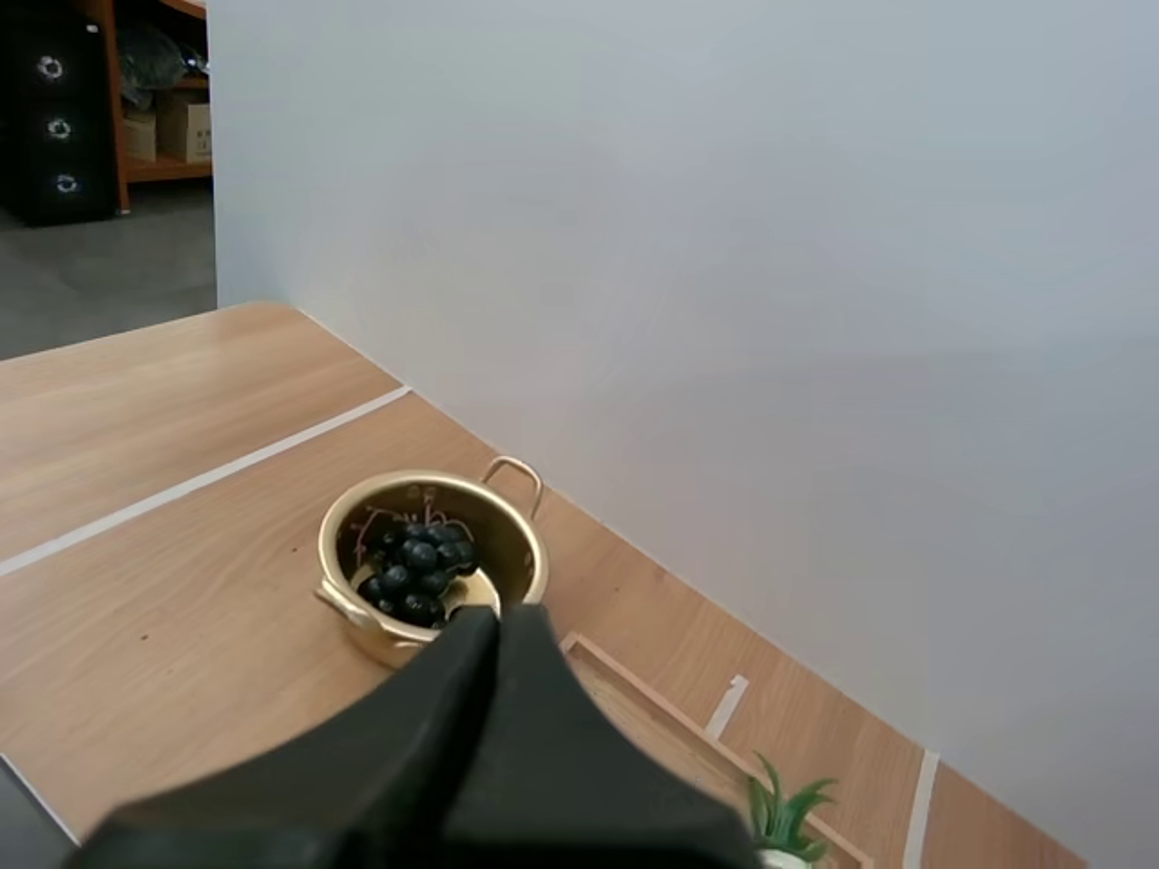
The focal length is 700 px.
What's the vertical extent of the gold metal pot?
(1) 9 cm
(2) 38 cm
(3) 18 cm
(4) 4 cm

(1) 9 cm

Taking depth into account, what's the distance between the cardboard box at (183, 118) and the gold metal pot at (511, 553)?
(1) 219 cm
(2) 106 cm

(1) 219 cm

